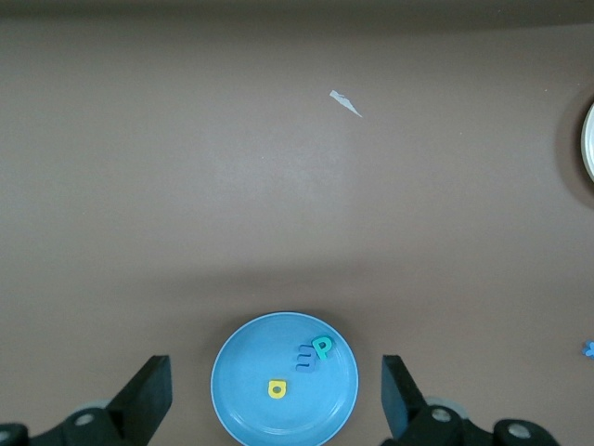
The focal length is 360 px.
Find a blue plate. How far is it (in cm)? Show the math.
Position in the image: (285, 376)
Endpoints: (212, 379), (357, 379)
Apparent size = 357 - 212 = 145 px
True size ≈ 19.7 cm
Depth = focal length · true size / apparent size = 360 · 19.7 / 145 = 48.9 cm
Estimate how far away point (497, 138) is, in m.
0.51
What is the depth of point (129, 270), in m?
0.48
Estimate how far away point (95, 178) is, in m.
0.48
